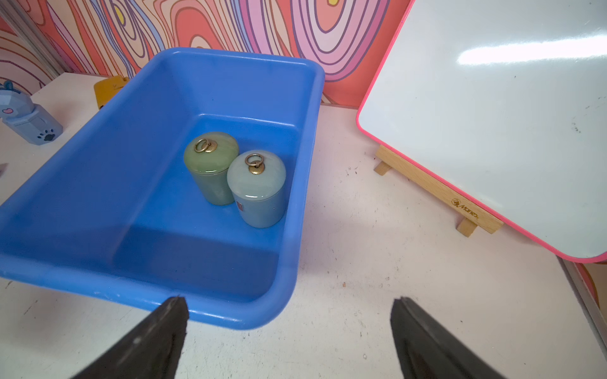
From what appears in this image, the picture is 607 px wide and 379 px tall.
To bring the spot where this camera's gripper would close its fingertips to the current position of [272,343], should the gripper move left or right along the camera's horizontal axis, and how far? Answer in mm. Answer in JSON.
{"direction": "left", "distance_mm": 27}

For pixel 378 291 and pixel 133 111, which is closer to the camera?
pixel 378 291

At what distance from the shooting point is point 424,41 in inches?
11.93

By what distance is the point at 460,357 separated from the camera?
6.4 centimetres

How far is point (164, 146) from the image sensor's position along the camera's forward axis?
40.6 cm

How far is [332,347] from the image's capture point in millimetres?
260

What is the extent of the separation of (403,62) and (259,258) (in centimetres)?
35.2

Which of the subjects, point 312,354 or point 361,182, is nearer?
point 312,354

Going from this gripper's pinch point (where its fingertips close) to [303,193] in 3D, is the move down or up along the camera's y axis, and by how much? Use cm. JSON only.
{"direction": "up", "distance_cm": 4.6}

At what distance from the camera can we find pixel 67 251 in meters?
0.263

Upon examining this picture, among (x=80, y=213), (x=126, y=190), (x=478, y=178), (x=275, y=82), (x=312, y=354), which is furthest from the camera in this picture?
(x=275, y=82)

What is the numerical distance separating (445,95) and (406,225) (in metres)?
0.190

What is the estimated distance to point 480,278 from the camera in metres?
0.310

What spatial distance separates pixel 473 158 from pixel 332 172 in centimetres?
21.1

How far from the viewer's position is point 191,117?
0.471 meters

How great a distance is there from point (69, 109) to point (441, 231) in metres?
0.799

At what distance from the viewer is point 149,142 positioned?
0.373 meters

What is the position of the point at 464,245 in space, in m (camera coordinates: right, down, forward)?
(0.270, 0.083, 0.336)

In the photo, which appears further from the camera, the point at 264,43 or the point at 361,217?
the point at 264,43

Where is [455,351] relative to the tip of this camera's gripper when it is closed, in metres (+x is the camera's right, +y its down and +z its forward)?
(0.050, -0.003, -0.029)

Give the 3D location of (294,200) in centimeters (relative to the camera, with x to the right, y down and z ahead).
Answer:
(0.0, 1.1, 23.0)

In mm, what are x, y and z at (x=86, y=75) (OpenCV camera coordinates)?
(-545, -279, 556)

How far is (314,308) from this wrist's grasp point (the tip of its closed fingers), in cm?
21.3

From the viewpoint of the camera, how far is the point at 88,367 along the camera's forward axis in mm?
64

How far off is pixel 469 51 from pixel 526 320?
340 mm

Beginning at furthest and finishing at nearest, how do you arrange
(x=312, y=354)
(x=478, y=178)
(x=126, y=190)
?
1. (x=126, y=190)
2. (x=478, y=178)
3. (x=312, y=354)

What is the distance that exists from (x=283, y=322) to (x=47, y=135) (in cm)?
56.9
